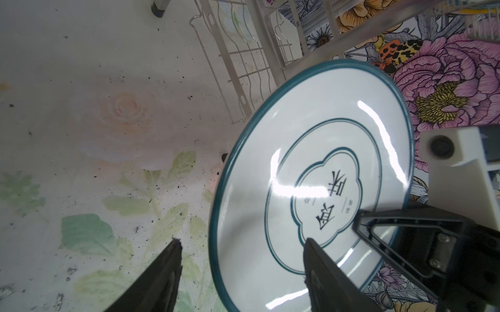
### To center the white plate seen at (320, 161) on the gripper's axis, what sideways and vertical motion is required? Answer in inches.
2.1 inches right, 1.0 inches up

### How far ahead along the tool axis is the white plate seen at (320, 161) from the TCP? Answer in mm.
approx. 43 millimeters

